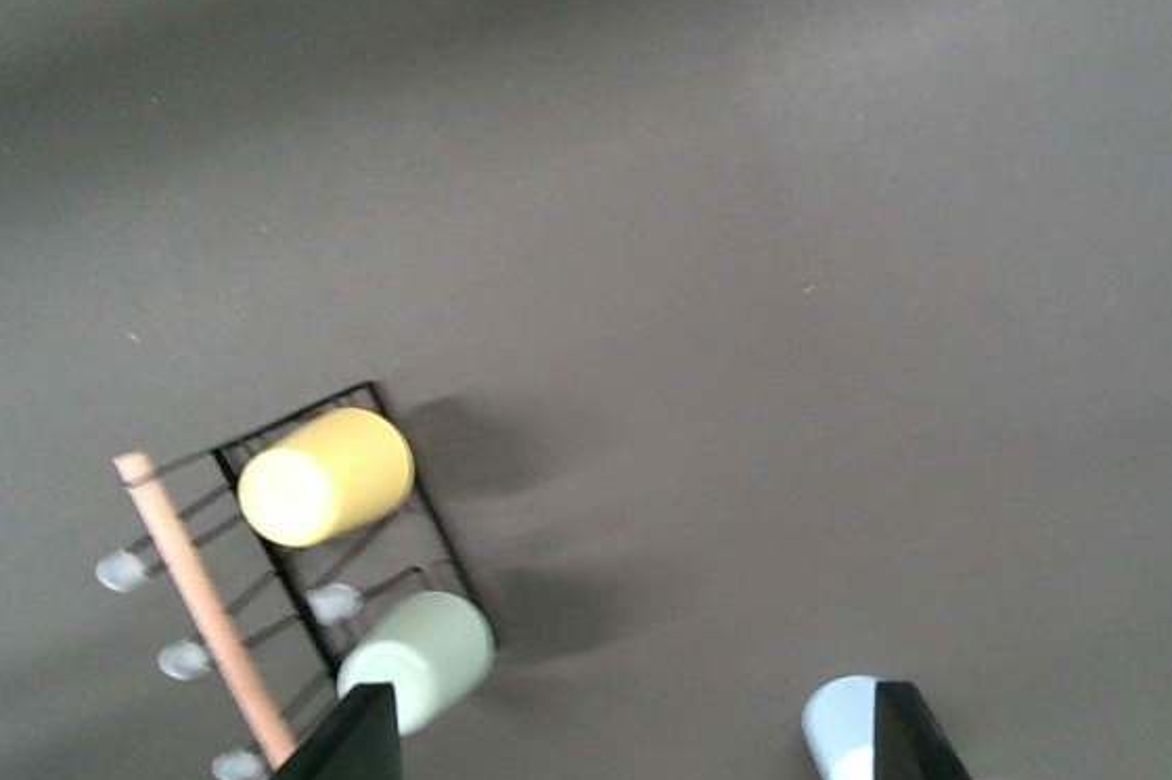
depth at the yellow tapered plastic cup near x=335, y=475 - 46.6 cm
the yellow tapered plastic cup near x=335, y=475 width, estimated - 6.9 cm
